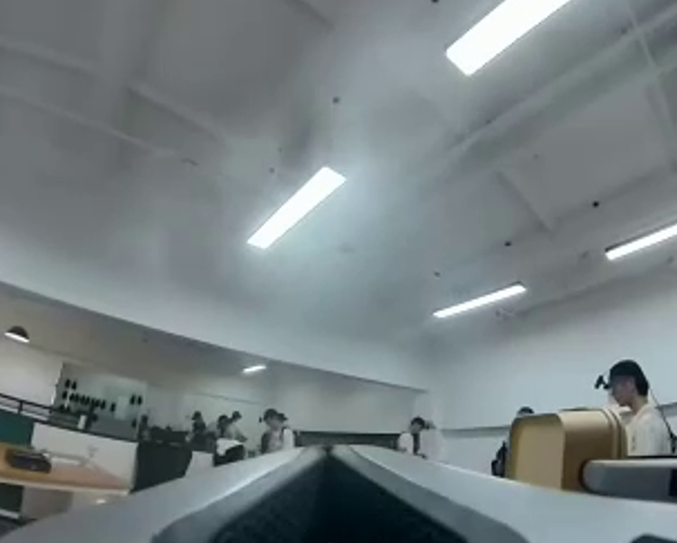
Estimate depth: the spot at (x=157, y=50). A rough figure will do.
2.3 metres

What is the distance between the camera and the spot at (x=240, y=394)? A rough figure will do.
6.4 metres

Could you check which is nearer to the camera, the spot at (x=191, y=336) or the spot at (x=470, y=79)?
The spot at (x=470, y=79)

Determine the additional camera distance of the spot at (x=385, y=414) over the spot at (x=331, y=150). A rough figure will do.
3.3 metres

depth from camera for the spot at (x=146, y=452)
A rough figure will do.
2.6 metres

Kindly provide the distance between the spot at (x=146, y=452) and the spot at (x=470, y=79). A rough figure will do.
4.3 metres

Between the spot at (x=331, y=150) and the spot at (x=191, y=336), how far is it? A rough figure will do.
2.5 metres

